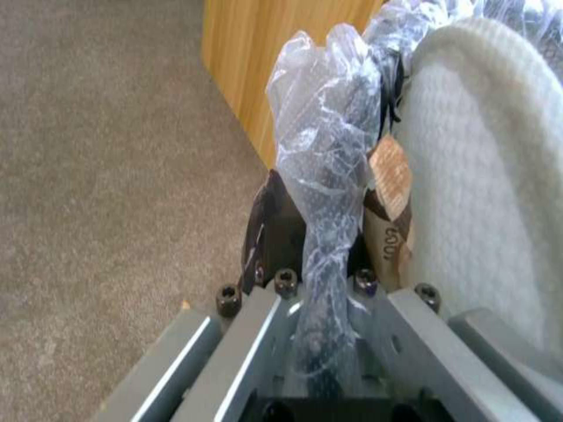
How much distance separates the camera from point (149,218)?
[a] 475mm
[b] 922mm
Answer:
a
distance camera point (165,190)
[a] 509mm
[b] 1002mm
Answer:
a
Tell me how far into the scene point (42,346) sits, measured from the camera.
[a] 527mm
[b] 352mm
Answer:
b
